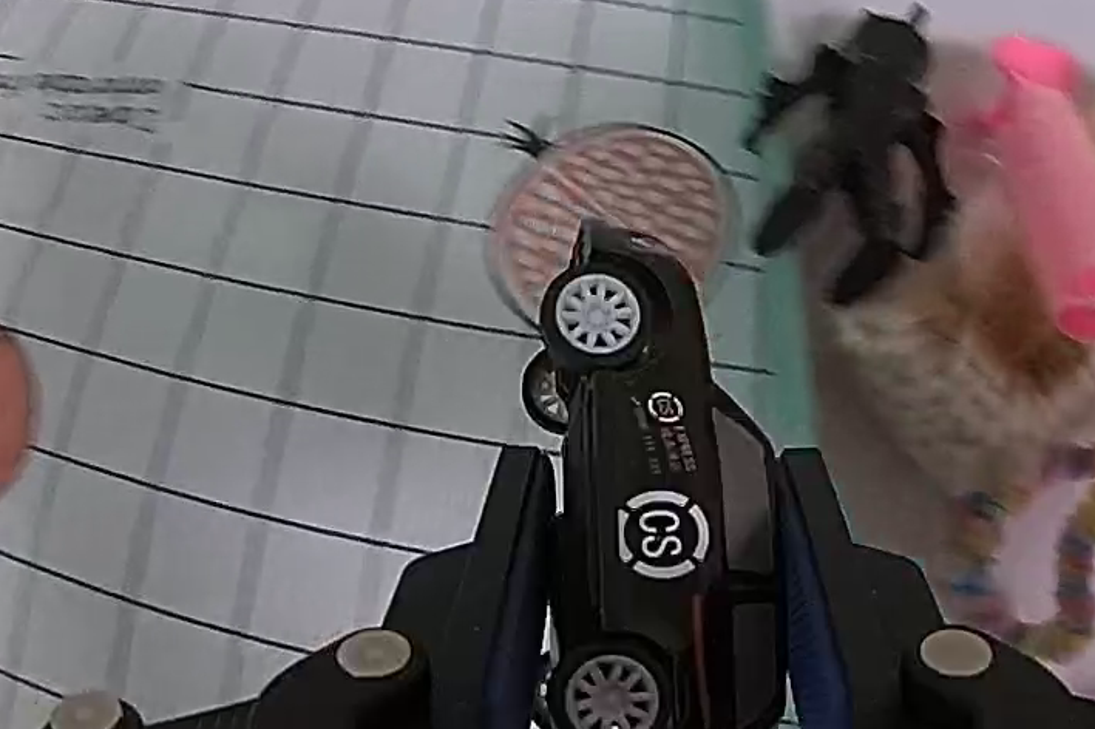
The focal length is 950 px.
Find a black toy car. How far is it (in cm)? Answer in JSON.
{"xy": [667, 626], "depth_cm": 9.1}
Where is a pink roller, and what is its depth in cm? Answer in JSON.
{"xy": [1071, 213], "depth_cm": 20.7}
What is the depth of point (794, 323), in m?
0.215
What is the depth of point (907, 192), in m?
0.241
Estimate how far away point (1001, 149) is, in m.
0.248
